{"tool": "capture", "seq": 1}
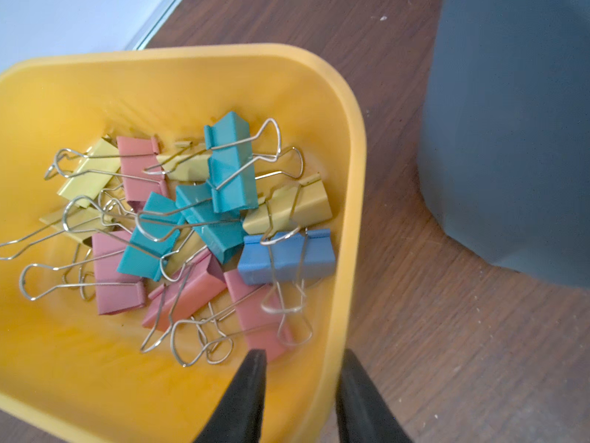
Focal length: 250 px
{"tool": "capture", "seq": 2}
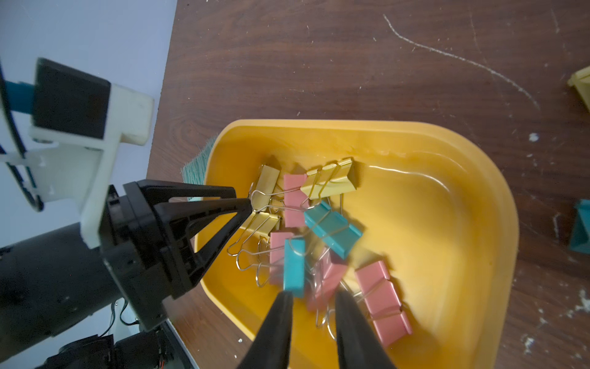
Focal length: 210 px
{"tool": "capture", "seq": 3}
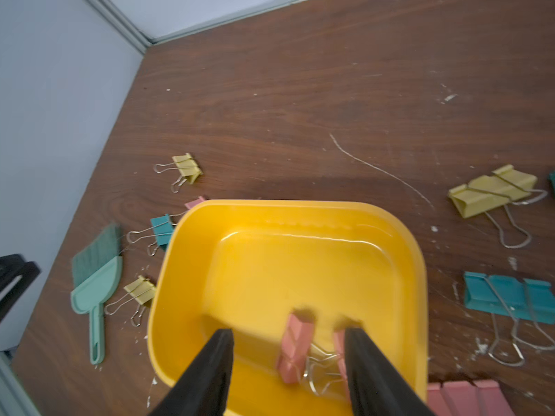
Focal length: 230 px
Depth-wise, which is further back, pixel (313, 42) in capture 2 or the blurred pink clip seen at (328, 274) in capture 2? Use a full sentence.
When pixel (313, 42) in capture 2 and the blurred pink clip seen at (328, 274) in capture 2 are compared by camera distance, the farther is pixel (313, 42) in capture 2.

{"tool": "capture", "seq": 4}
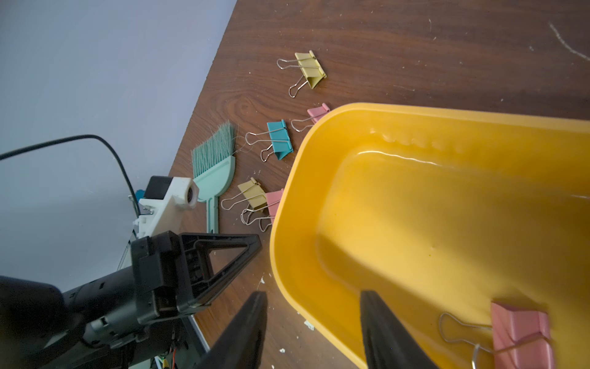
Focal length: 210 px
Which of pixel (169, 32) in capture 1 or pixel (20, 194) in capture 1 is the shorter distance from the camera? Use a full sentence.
Between pixel (169, 32) in capture 1 and pixel (20, 194) in capture 1, the one more in the foreground is pixel (20, 194) in capture 1.

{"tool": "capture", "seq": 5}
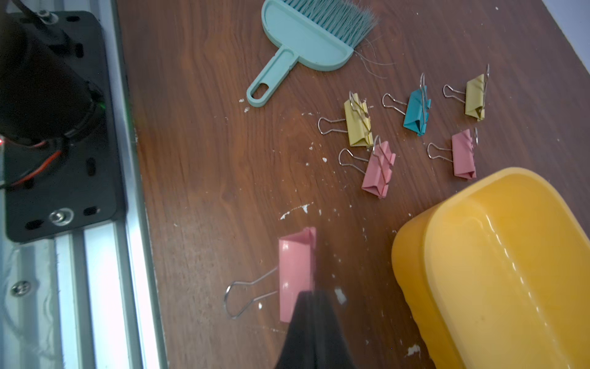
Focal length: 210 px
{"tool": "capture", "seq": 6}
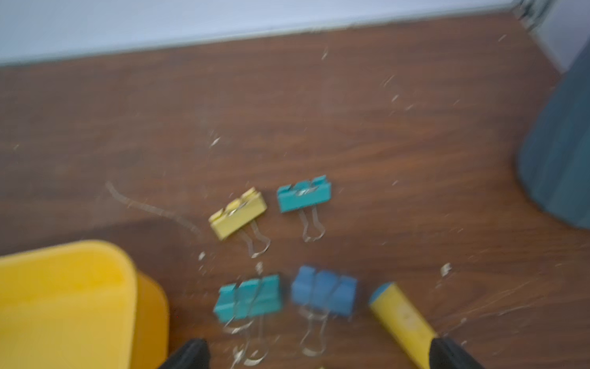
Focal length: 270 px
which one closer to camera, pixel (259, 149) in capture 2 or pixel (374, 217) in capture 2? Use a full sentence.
Depth-wise, of pixel (259, 149) in capture 2 and pixel (374, 217) in capture 2, the nearer is pixel (374, 217) in capture 2.

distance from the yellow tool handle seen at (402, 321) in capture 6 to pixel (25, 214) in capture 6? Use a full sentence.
The Euclidean distance from the yellow tool handle seen at (402, 321) in capture 6 to pixel (25, 214) in capture 6 measures 0.406 meters.

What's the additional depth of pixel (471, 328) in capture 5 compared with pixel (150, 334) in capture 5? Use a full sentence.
How much farther pixel (471, 328) in capture 5 is than pixel (150, 334) in capture 5 from the camera: 0.044 meters.

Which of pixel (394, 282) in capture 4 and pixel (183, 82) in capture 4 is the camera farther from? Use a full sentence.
Between pixel (394, 282) in capture 4 and pixel (183, 82) in capture 4, the more distant from the lens is pixel (183, 82) in capture 4.

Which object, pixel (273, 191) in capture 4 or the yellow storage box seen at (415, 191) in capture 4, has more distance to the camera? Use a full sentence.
For pixel (273, 191) in capture 4 versus the yellow storage box seen at (415, 191) in capture 4, the deeper object is pixel (273, 191) in capture 4.

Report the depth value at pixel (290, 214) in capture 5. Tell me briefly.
The depth of pixel (290, 214) in capture 5 is 0.212 meters.

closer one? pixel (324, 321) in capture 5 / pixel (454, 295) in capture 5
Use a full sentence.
Measured from the camera, the closer of pixel (324, 321) in capture 5 and pixel (454, 295) in capture 5 is pixel (324, 321) in capture 5.

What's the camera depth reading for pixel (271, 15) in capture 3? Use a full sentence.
The z-distance from the camera to pixel (271, 15) in capture 3 is 0.437 meters.

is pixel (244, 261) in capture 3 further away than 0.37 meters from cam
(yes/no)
no

